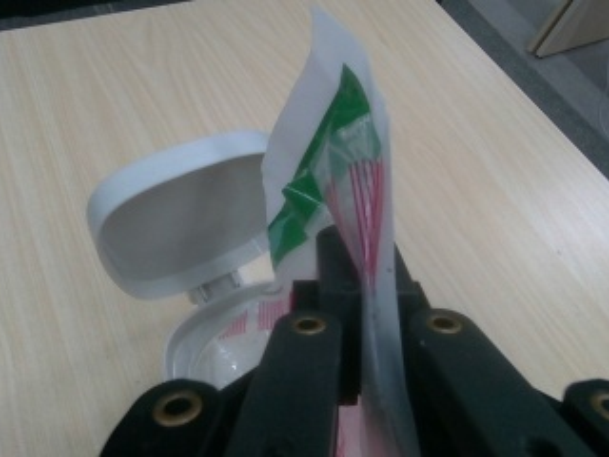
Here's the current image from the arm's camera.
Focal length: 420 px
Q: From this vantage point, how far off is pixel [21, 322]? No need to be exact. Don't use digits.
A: two hundred sixty-six millimetres
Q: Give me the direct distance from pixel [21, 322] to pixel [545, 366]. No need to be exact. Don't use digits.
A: three hundred sixty-three millimetres
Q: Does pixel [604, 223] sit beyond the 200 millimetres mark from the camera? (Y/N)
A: Y
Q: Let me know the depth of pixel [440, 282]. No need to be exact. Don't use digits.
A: three hundred twenty-two millimetres
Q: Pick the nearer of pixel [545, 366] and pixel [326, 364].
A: pixel [326, 364]
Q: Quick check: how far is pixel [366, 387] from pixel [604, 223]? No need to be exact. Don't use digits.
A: four hundred three millimetres
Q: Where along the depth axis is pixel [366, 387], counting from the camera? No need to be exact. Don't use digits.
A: seventy-five millimetres
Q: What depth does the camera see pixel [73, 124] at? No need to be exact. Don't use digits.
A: three hundred forty-five millimetres
